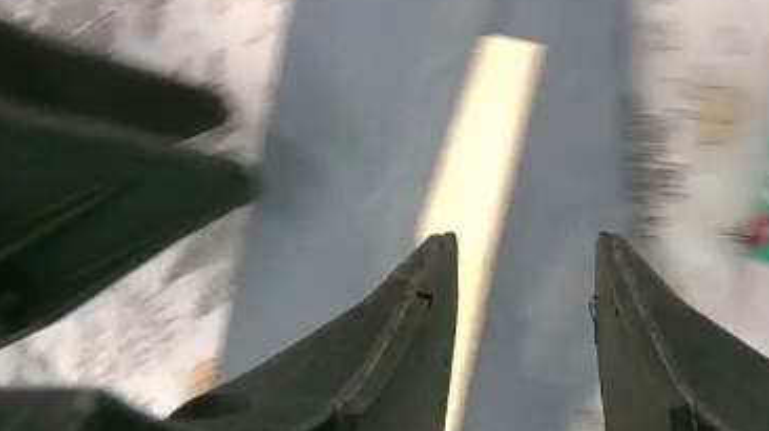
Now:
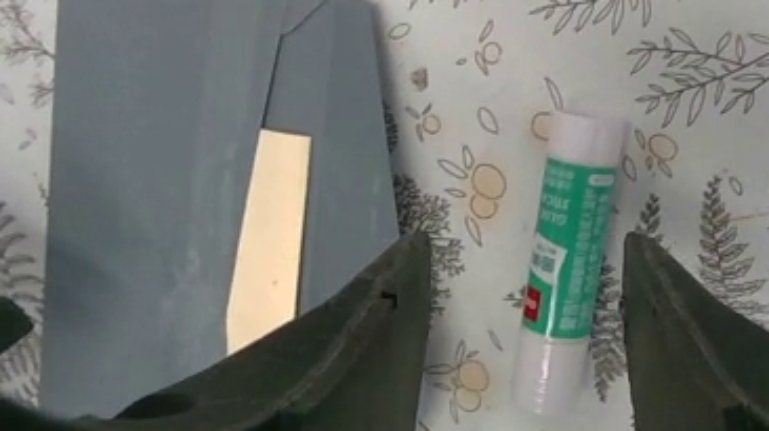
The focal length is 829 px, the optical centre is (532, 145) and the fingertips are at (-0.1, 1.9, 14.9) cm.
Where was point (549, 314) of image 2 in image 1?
out of view
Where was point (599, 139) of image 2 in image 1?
out of view
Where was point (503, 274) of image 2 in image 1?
[730, 202]
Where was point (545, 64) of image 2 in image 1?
out of view
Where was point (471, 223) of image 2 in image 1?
[701, 148]
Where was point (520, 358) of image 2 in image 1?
[741, 287]
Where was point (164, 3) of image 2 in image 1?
out of view
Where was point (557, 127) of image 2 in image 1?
out of view
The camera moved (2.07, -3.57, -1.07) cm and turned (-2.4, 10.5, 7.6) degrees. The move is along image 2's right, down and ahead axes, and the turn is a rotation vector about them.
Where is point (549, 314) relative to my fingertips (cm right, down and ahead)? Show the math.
Match in image 1: out of view, so can't triangulate
Depth ≈ 22.1 cm
Right of the camera = (x - centre x) * depth / focal length = (549 - 532) * 22.1 / 829 = 0.5 cm
Down from the camera = (y - centre y) * depth / focal length = (314 - 145) * 22.1 / 829 = 4.5 cm
Offset = (right, down, depth) - fingertips = (0.5, 4.5, 22.1) - (-0.1, 1.9, 14.9) = (0.6, 2.6, 7.2) cm
Would closing now pinch that exact spot? no
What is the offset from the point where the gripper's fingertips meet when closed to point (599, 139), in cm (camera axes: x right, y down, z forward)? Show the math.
Match in image 1: out of view, so can't triangulate
Depth ≈ 21.5 cm
Right of the camera = (x - centre x) * depth / focal length = (599 - 532) * 21.5 / 829 = 1.7 cm
Down from the camera = (y - centre y) * depth / focal length = (139 - 145) * 21.5 / 829 = -0.2 cm
Offset = (right, down, depth) - fingertips = (1.7, -0.2, 21.5) - (-0.1, 1.9, 14.9) = (1.8, -2.1, 6.6) cm
Would closing now pinch that exact spot? no
